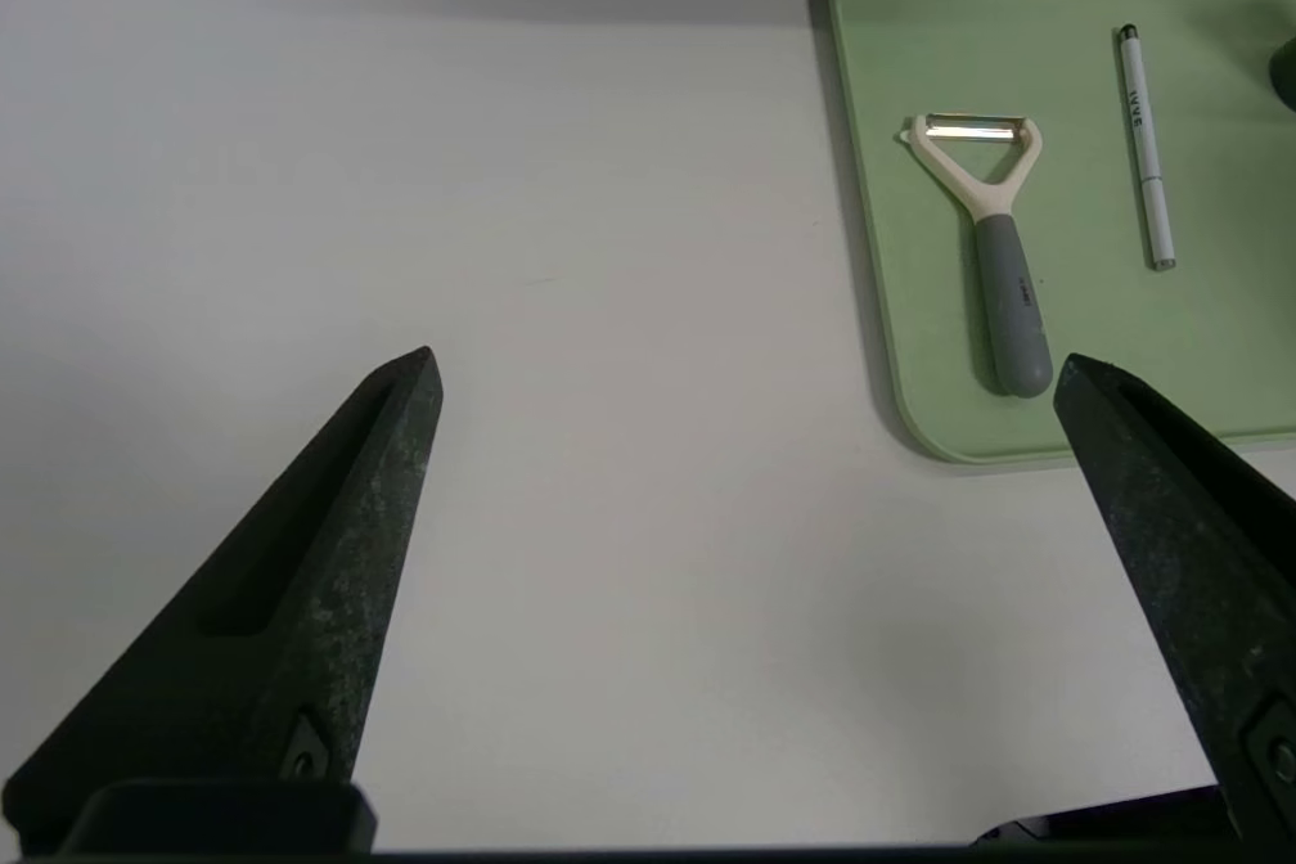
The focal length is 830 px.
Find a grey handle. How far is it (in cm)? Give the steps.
Pixel: (1024, 364)
Edge pixels: (989, 216), (1030, 396)
Size in the image = √((1030 − 989)² + (396 − 216)²) = 185 px
Physical size ≈ 8.6 cm
Distance = focal length × physical size / size in the image = 830 × 8.6 / 185 = 38.6 cm
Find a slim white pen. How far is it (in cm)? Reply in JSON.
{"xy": [1148, 167], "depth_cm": 41.4}
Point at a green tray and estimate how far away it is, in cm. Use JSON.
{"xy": [1251, 332], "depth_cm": 40.6}
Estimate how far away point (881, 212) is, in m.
0.384
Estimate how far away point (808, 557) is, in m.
0.339
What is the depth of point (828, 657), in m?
0.330
